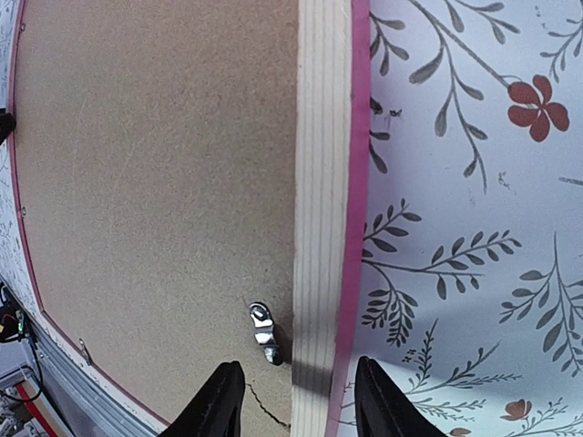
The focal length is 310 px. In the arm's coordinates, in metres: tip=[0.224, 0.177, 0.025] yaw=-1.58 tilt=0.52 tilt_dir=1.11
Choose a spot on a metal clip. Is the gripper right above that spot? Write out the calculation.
Metal clip: at (260, 313)
Spot straight below the gripper: (303, 366)
Error right in the picture: about -0.021 m
Error up in the picture: about 0.013 m
Picture right, in the arm's axes = (cos(yaw), sin(yaw)) = (cos(-1.58), sin(-1.58)) = (-0.009, -1.000)
Picture up, in the arm's axes = (-sin(yaw), cos(yaw)) = (1.000, -0.009)
Move = error right * picture right + error up * picture up = -0.021 * (-0.009, -1.000) + 0.013 * (1.000, -0.009) = (0.013, 0.021) m
Goal = tip + move = (0.224, 0.177) + (0.013, 0.021) = (0.237, 0.198) m
Distance to move = sqrt(0.013^2 + 0.021^2) = 0.025 m
Lined up (within 0.02 m)? 0.025 >= 0.02, so no
